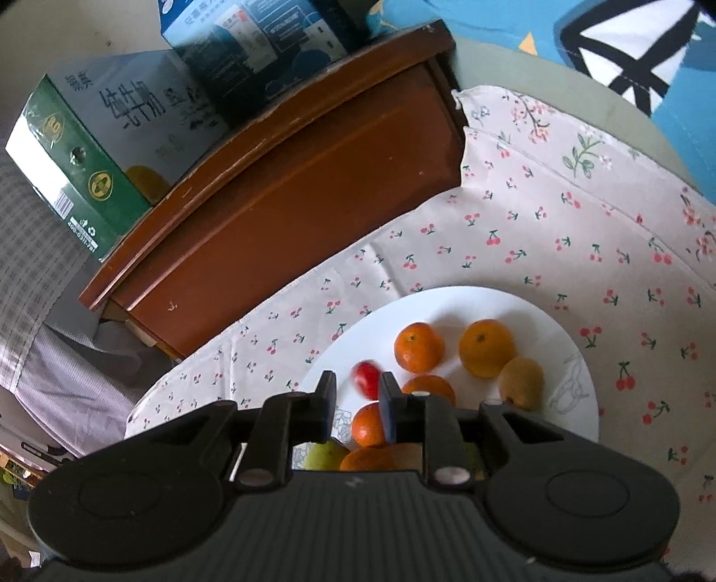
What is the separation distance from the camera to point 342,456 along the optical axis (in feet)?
0.59

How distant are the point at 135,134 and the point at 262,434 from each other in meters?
0.35

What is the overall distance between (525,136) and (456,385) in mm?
182

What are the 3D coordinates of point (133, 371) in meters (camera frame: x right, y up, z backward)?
(-0.415, -0.133, -0.518)

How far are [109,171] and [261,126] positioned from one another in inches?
6.00

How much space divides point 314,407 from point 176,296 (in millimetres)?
312

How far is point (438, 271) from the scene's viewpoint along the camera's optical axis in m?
0.27

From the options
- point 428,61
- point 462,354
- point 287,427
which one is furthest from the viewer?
point 428,61

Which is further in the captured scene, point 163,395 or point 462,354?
point 163,395

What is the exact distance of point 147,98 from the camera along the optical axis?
29.3 cm

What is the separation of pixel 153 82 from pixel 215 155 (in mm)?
230

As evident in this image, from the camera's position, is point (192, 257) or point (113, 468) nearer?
point (113, 468)

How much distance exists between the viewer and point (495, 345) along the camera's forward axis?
167 mm

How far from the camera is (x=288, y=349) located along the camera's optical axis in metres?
0.30

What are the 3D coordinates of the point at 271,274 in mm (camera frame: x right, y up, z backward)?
(-89, 28, -354)

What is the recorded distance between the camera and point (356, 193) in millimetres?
313

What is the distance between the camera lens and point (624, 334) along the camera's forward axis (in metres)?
0.15

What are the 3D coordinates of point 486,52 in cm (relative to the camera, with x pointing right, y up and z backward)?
(9.9, 18.5, -18.3)

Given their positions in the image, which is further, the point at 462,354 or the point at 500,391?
the point at 462,354

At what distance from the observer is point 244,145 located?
0.814 ft

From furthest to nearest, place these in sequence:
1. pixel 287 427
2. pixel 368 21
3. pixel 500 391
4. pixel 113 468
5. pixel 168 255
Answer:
pixel 368 21
pixel 168 255
pixel 500 391
pixel 287 427
pixel 113 468

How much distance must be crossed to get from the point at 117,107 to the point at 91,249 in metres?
0.16

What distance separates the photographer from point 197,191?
26.3cm
